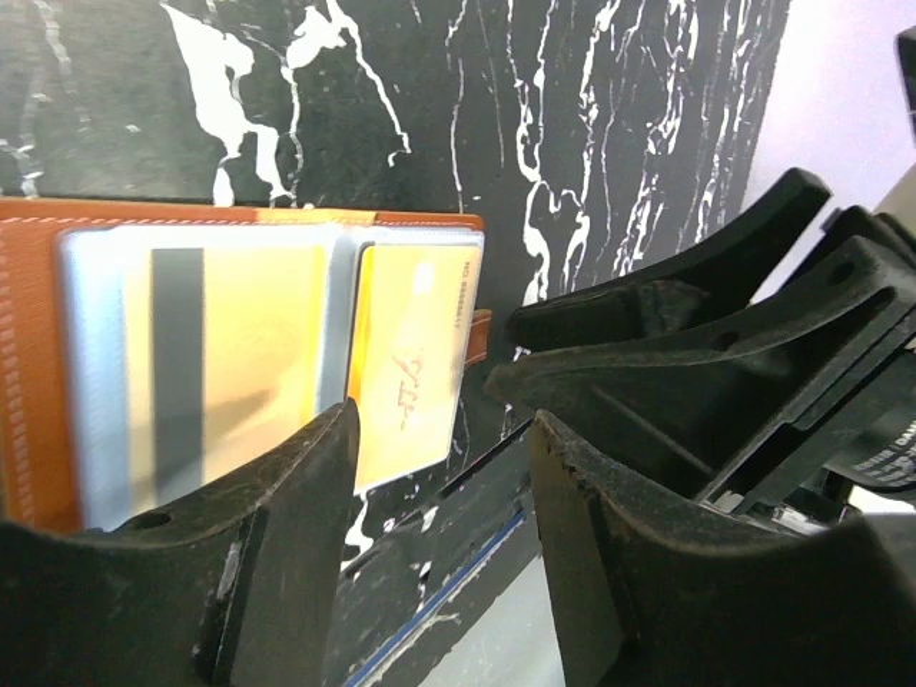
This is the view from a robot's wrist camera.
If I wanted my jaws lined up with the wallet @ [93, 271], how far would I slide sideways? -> left 7.1 centimeters
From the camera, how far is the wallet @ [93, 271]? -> roughly 11.4 centimeters
